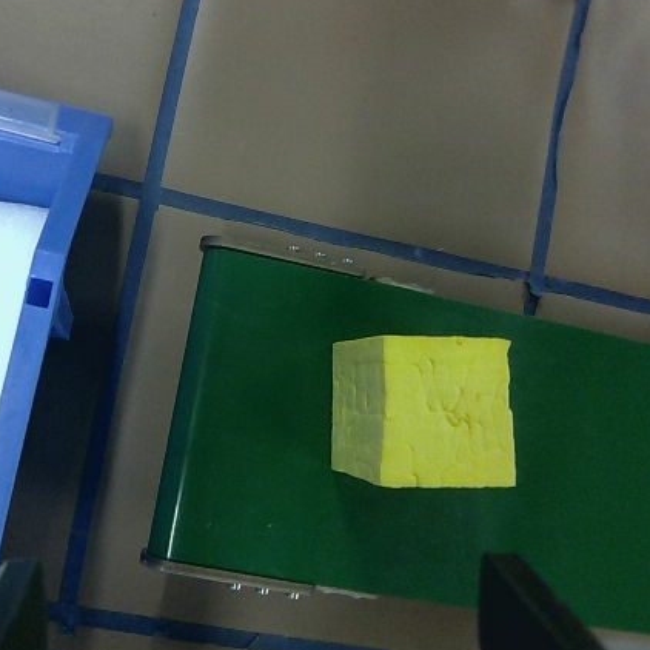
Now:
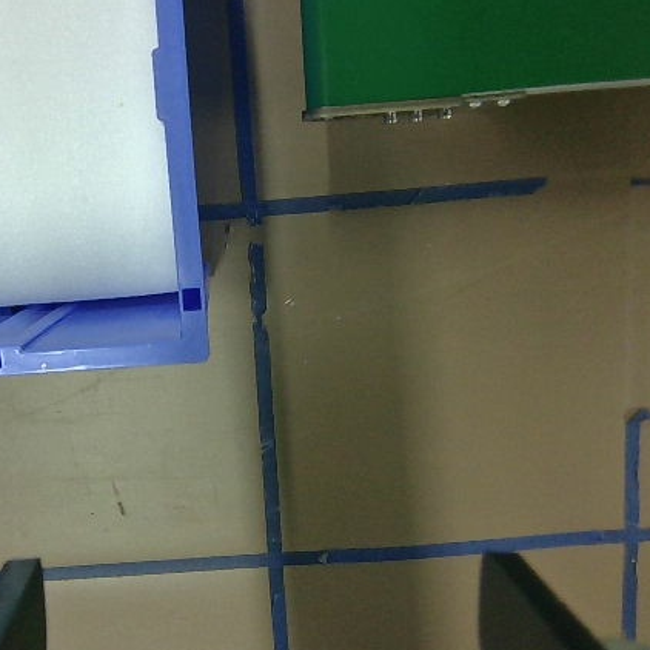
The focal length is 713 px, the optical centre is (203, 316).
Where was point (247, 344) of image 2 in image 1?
out of view
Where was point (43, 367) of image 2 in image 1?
out of view
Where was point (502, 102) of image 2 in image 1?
[354, 596]
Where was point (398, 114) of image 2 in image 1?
[243, 587]
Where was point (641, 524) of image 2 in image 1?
out of view
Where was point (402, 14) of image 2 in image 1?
[269, 482]
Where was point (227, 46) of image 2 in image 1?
[89, 429]
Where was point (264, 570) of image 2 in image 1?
out of view
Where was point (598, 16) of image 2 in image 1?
[460, 535]
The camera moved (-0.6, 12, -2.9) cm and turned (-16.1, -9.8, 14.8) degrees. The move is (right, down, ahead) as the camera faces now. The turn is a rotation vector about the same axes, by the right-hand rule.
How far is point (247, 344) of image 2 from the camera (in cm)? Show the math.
Same point in image 1: out of view, so can't triangulate
Depth by eye ~ 46.4 cm
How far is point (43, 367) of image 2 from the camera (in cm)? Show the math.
Same point in image 1: out of view, so can't triangulate
Depth by eye ~ 32.8 cm
